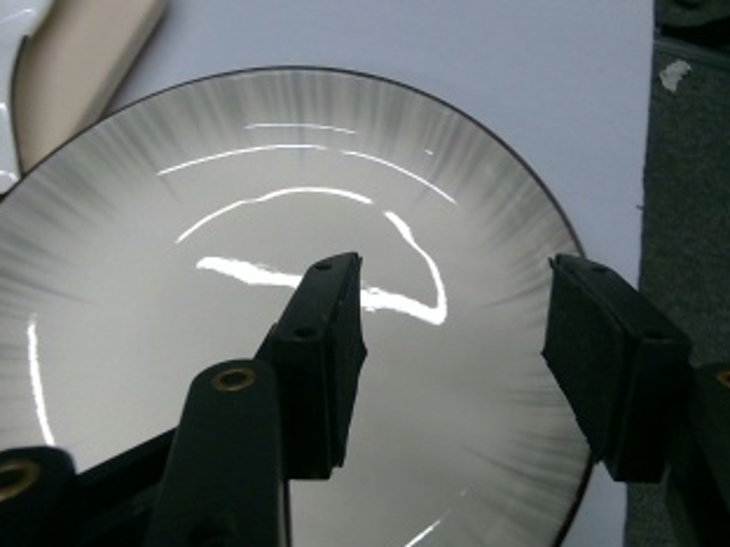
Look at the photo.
Q1. How distant is pixel (434, 136) from pixel (340, 40)? Measure in cm. A rough figure will do.
A1. 8

Q2. From where the camera stands, is pixel (525, 513) or pixel (150, 461) closer?
A2. pixel (150, 461)

Q3. Quick check: how far is pixel (150, 461) from pixel (693, 68)? Measure in cm. A rough figure will do.
A3. 127

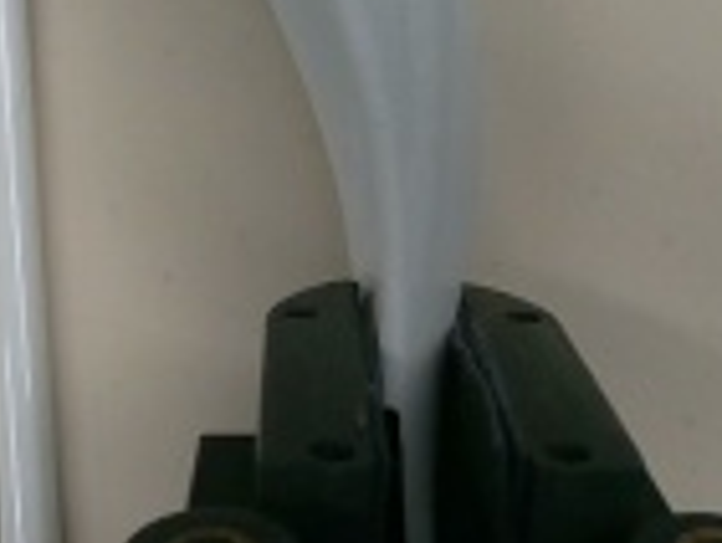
Q4. How distant is pixel (432, 248) from the white spoon at (350, 7)? Measure in cm. A rough figure will do.
A4. 2

Q5. From where the camera stands, is pixel (714, 345) or the white spoon at (350, 7) closer?
A5. white spoon at (350, 7)

Q6. Quick check: how far is pixel (458, 381) from pixel (386, 171)? Measure in cm. A rough figure will do.
A6. 2

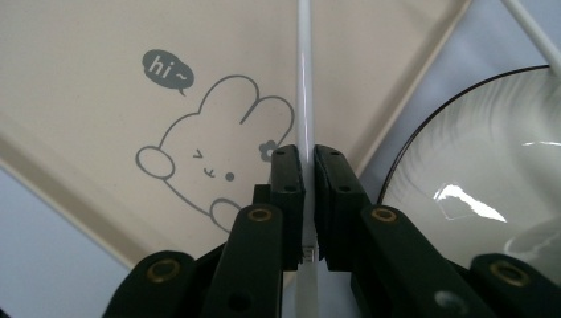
Q7. How distant is the bunny drawing at (218, 151) from the white bowl at (478, 151)? Measure in cm. A rough figure will do.
A7. 13

Q8. Quick check: how far is pixel (126, 260) from pixel (425, 58)? Measure in cm. A rough figure will do.
A8. 18

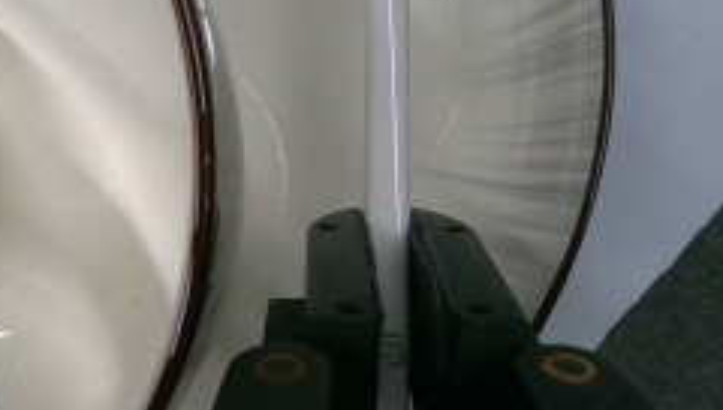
Q9. How distant is the bowl at (82, 46) from the plate at (534, 76)? Measure in cm. A rough figure will do.
A9. 9

Q10. Quick check: how far is pixel (465, 275) from pixel (558, 384)? Measure in cm. A rough figure will do.
A10. 2

